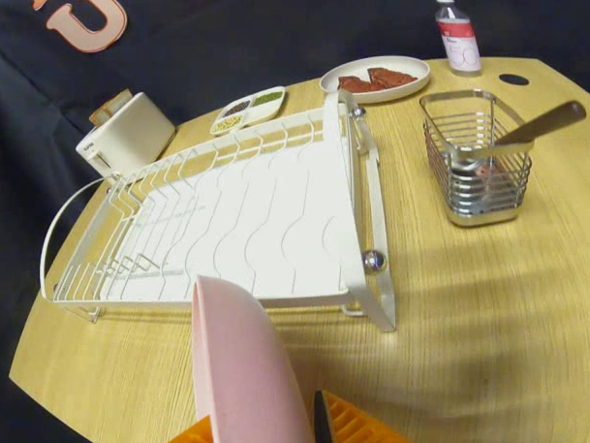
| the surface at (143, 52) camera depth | 63.6 centimetres |
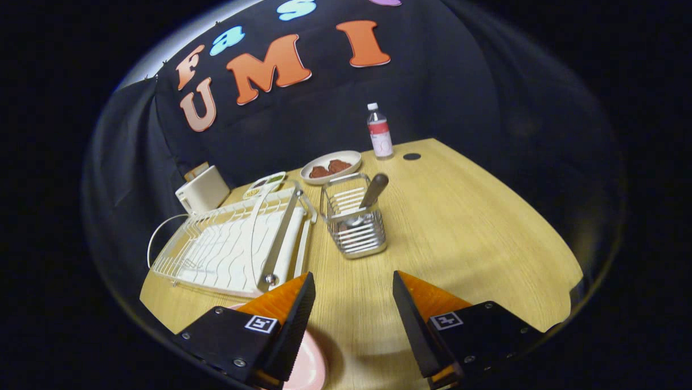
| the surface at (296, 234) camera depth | 30.7 centimetres |
